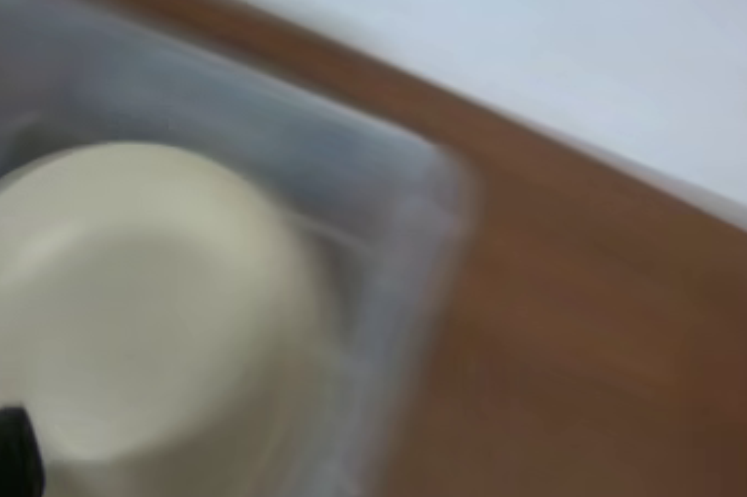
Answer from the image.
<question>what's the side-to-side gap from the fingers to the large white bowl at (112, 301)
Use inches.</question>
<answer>left by 5.9</answer>
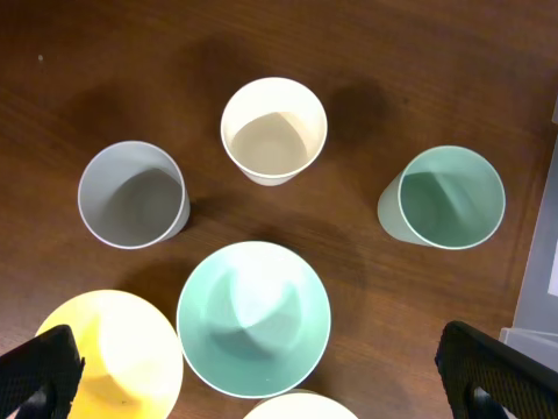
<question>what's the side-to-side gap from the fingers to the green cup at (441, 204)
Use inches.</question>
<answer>right by 6.4</answer>
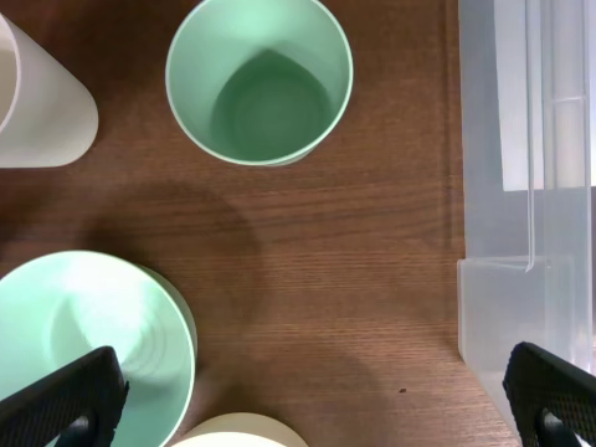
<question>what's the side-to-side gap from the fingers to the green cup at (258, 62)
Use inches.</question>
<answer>left by 1.3</answer>
